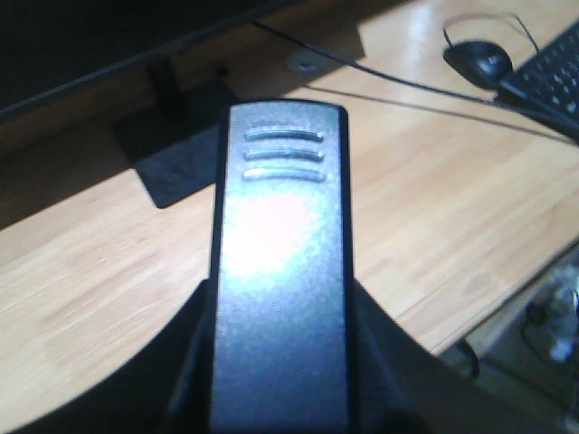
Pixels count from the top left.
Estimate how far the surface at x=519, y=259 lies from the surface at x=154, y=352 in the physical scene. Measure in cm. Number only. 43.8
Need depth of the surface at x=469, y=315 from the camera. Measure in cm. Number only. 40.9
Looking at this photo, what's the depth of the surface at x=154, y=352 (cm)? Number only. 8.4
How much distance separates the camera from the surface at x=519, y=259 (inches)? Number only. 17.2
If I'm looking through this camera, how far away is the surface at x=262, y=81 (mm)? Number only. 661
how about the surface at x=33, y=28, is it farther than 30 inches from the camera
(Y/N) N
